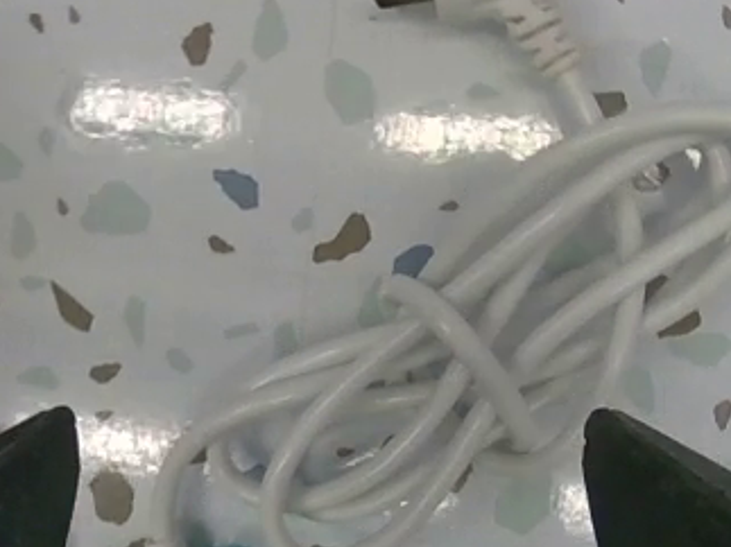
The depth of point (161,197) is 27 cm.
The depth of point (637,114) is 21 cm.
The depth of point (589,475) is 15 cm.
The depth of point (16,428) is 13 cm.
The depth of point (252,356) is 27 cm.
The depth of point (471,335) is 22 cm.
